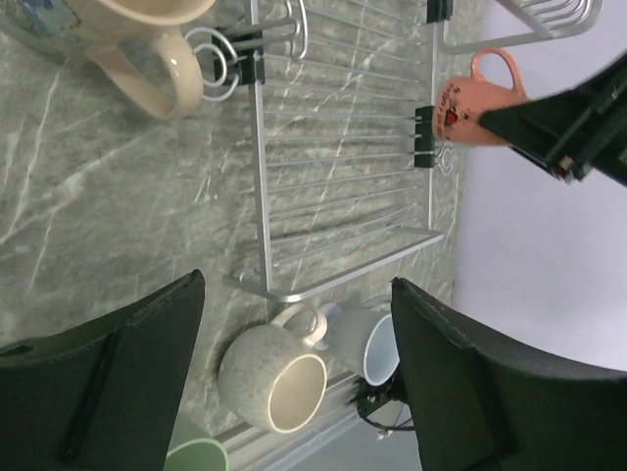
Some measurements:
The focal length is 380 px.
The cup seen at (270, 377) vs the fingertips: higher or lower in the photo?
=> lower
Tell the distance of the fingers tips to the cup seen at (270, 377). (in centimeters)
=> 22.1
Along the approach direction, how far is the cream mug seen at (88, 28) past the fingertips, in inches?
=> 4.7
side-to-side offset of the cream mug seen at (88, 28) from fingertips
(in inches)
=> left by 4.2
